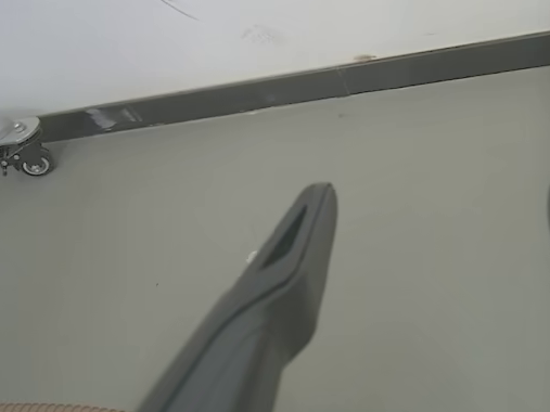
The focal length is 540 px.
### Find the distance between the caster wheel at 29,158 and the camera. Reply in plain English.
Somewhere near 31.9 inches.

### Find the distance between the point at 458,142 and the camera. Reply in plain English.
Somewhere near 21.4 inches.

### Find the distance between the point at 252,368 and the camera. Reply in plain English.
Somewhere near 3.0 inches.

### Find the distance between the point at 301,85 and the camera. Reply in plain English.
Somewhere near 26.4 inches.

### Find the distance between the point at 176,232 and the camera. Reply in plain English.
Somewhere near 25.3 inches.

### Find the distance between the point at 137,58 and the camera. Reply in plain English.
Somewhere near 27.8 inches.

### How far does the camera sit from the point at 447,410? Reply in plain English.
The point at 447,410 sits about 15.6 inches away.

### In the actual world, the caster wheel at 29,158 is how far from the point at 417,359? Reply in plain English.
23.8 inches or so.

